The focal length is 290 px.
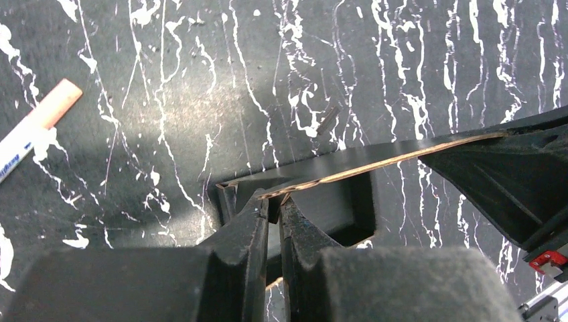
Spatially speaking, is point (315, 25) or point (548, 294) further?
point (548, 294)

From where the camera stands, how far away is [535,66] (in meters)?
0.391

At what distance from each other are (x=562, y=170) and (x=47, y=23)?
0.938ft

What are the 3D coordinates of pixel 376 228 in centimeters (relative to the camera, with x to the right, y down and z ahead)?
(8.8, 5.8, 26.1)

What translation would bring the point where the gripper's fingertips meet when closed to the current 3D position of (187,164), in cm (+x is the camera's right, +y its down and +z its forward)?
(-6.4, -1.8, 6.3)

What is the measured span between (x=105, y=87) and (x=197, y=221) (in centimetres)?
11.1

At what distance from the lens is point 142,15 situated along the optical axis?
193 millimetres

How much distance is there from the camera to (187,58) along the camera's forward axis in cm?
20.7

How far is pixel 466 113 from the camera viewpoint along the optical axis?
338 millimetres

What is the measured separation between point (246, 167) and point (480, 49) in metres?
0.320

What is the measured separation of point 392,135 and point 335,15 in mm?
127

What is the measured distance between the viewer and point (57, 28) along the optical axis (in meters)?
0.174

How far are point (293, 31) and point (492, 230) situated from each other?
1.188ft

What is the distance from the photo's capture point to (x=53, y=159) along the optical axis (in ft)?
0.584

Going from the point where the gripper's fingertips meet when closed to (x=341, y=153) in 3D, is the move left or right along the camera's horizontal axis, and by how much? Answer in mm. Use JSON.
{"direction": "right", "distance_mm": 57}

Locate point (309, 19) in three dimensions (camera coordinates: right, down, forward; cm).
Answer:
(2.6, -12.3, 24.5)

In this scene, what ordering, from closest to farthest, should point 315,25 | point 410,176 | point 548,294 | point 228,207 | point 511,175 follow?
point 511,175 → point 228,207 → point 315,25 → point 410,176 → point 548,294

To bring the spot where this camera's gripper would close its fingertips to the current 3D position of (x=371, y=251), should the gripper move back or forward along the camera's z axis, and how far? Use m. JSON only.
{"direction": "back", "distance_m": 0.116}

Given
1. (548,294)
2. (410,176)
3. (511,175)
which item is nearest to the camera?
(511,175)

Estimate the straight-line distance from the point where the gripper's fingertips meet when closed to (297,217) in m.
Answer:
0.044

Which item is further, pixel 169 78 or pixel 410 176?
pixel 410 176

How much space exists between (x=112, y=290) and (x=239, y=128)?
200mm

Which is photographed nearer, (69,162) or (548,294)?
(69,162)

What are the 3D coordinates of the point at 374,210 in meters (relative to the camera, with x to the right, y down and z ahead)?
(0.085, 0.042, 0.256)

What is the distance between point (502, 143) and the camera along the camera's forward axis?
14.9 centimetres

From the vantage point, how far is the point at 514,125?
0.156 meters

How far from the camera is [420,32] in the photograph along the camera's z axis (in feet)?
0.979
